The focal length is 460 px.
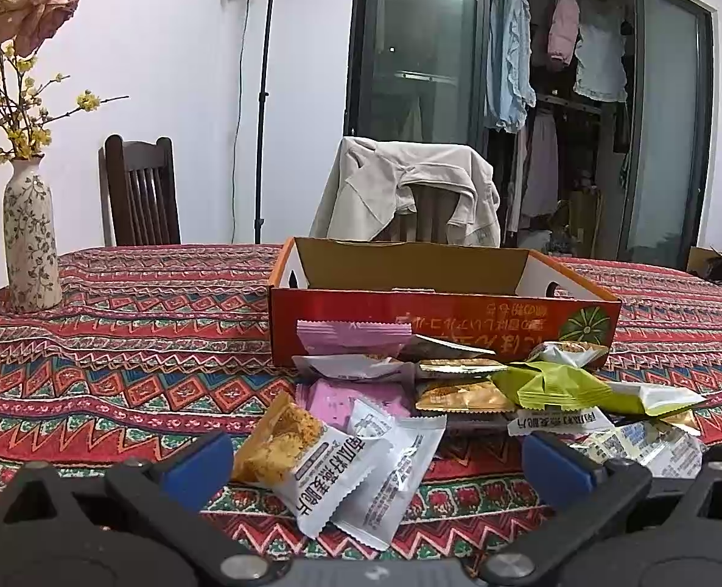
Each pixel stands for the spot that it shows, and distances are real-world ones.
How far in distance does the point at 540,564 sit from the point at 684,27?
3350mm

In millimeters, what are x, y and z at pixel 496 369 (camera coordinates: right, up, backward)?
(90, -50, -292)

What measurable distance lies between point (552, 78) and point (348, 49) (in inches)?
70.67

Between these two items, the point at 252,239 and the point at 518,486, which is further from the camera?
the point at 252,239

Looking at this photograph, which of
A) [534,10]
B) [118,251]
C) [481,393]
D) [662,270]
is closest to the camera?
[481,393]

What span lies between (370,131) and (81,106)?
180.0 centimetres

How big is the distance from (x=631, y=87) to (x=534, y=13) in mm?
924

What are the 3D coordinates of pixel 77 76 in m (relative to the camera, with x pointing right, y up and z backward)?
(-0.560, 0.437, -0.698)

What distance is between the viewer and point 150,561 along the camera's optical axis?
0.054 meters

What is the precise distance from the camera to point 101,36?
0.754 meters

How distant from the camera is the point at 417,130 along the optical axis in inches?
88.05

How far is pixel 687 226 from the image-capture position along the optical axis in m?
2.427

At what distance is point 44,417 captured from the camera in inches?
10.61

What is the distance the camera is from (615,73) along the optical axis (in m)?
2.708

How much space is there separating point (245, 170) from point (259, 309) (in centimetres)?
154.1

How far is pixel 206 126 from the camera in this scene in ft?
5.184

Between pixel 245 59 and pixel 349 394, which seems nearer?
pixel 349 394

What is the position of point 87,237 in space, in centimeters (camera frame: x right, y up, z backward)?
(-57.3, 12.6, -82.8)

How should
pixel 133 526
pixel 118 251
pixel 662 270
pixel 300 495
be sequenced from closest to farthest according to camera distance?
1. pixel 133 526
2. pixel 300 495
3. pixel 118 251
4. pixel 662 270

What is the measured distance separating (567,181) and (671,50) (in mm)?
1764

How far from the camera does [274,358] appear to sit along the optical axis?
0.382 m

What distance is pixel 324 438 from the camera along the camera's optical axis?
22.6 centimetres

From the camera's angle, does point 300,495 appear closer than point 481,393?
Yes
